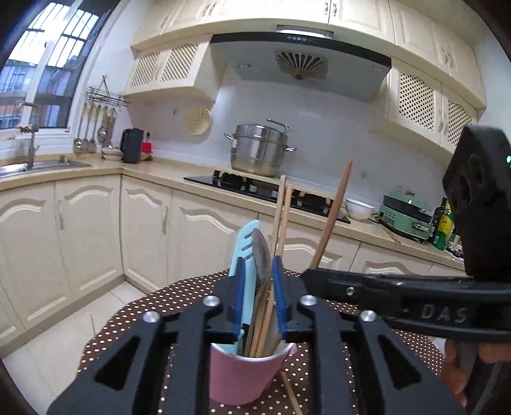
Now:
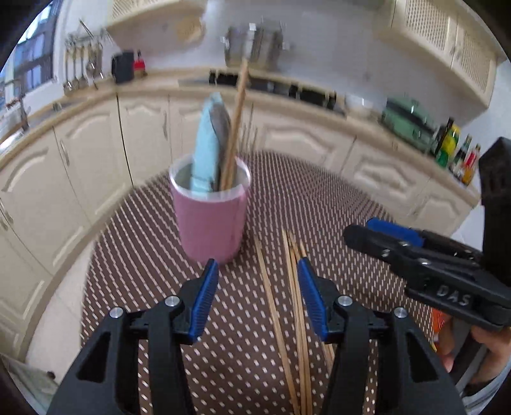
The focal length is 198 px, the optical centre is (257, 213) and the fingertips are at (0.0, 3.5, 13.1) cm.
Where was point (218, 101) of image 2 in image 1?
[255, 226]
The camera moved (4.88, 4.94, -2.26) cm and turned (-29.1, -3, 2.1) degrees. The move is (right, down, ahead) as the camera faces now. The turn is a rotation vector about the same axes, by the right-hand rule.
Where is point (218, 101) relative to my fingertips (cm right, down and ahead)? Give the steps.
Match in image 1: (255, 226)
Lens distortion: too large to triangulate
Depth by eye ≈ 19.2 cm
Right of the camera ≈ -4.3 cm
Down from the camera ≈ -12.6 cm
Offset = (right, down, depth) - fingertips = (-4.3, -12.6, 19.2) - (0.0, 3.5, 13.1) = (-4.3, -16.1, 6.1) cm
Between the fingers? no
